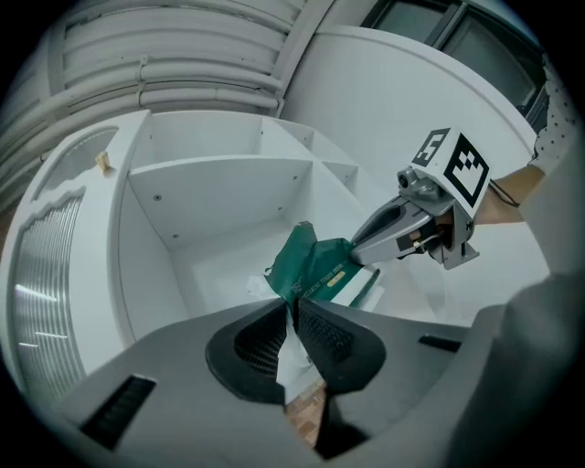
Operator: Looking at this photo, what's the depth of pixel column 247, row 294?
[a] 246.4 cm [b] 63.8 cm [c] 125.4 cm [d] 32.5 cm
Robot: d
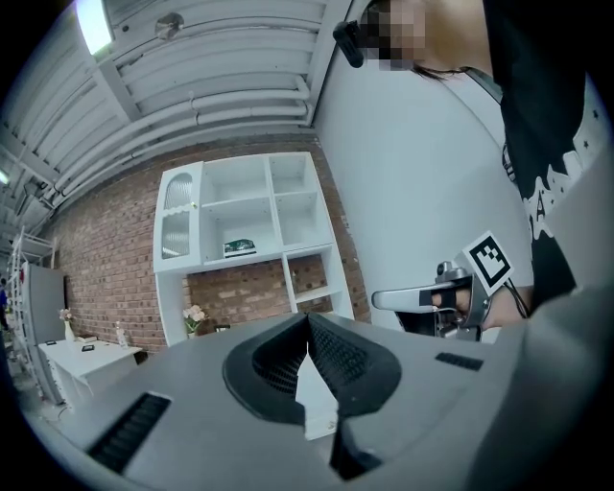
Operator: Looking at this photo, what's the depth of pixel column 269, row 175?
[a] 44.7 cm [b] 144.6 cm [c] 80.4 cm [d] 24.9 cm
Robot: c
